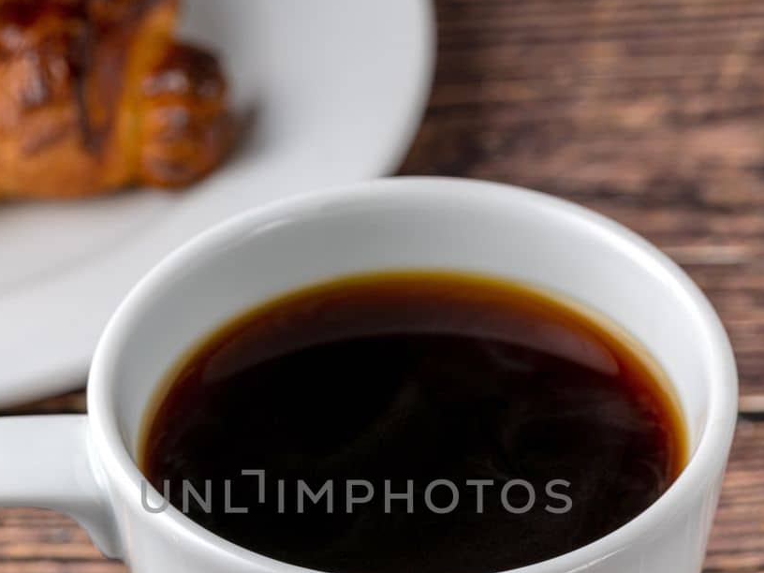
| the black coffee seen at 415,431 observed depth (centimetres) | 35 |
